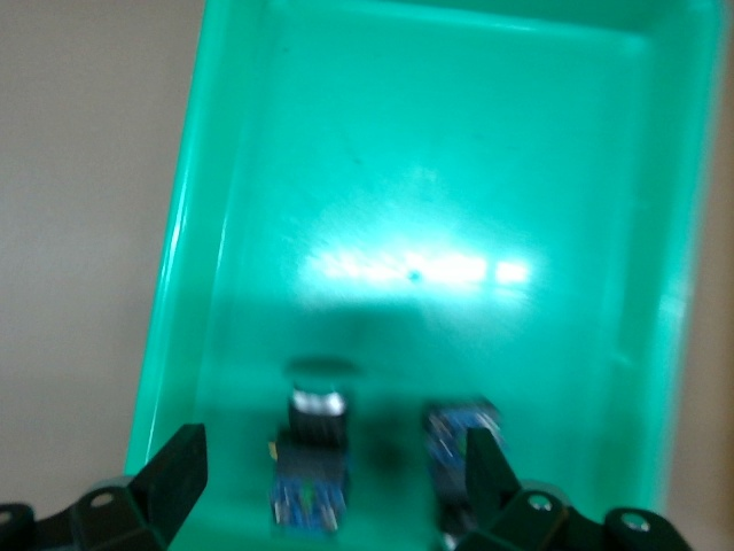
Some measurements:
Where along the depth axis is the spot at pixel (630, 167), counting from the camera (mm)? Just the number.
Answer: 233
From where this photo was taken, how far away is the spot at pixel (564, 447) (mm)? Just the number.
Answer: 229
The green tray at (435, 173) — depth (mm)? Just the number.
Answer: 238
Estimate how far from the lens the spot at pixel (57, 69) is. (in mm) Just the number.
Answer: 249
How far off is the spot at pixel (368, 153) from whoever took this picture (mm)? Just the number.
Answer: 239
Tell me how far into the scene the spot at pixel (362, 354) sits, measured from the camera. (in mm) Just the number.
Answer: 236
